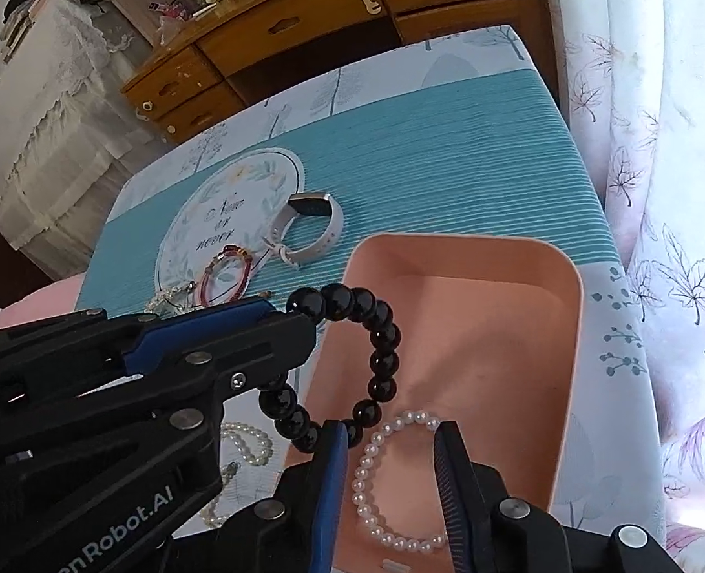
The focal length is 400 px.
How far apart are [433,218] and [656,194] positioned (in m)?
0.221

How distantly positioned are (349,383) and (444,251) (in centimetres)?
9.4

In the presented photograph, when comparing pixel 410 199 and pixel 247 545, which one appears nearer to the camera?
pixel 247 545

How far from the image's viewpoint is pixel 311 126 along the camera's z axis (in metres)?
0.415

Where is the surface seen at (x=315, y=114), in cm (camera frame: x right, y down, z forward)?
(-4.5, -20.0, 42.6)

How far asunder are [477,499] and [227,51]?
1.141 meters

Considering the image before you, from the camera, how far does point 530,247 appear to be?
0.617 ft

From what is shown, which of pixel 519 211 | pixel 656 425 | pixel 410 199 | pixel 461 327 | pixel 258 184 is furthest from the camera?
pixel 258 184

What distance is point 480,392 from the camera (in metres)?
0.201

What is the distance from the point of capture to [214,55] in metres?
0.914

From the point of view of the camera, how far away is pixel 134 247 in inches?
19.11

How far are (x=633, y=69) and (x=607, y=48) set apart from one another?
0.187 m

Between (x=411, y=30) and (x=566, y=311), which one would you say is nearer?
(x=566, y=311)

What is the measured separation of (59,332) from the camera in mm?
105

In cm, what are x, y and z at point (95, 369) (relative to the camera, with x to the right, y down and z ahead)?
(-8.5, 2.4, 10.8)

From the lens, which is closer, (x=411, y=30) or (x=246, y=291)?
(x=246, y=291)

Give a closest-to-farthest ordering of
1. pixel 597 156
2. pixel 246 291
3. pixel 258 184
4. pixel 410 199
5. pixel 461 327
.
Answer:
pixel 461 327, pixel 410 199, pixel 246 291, pixel 258 184, pixel 597 156

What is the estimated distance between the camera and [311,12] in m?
0.783

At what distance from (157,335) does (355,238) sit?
8.00 inches

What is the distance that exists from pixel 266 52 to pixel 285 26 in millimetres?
100

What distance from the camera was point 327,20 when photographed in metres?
0.803

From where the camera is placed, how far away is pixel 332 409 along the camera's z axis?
0.699ft

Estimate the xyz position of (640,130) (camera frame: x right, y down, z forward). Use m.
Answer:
(0.343, -0.208, 0.365)
